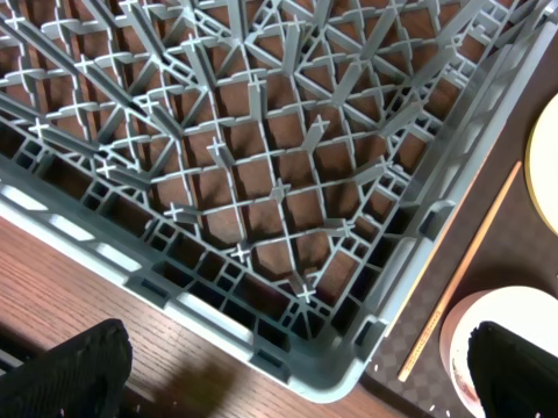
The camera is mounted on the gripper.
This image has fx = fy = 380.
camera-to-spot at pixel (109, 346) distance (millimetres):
93
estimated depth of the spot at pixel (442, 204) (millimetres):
266
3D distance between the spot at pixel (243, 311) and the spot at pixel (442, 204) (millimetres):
189
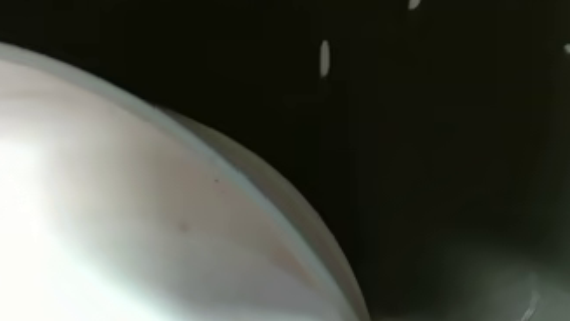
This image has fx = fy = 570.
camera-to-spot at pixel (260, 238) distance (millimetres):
108
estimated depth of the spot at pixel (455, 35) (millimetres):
97
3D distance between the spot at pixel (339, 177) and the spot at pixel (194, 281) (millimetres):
35
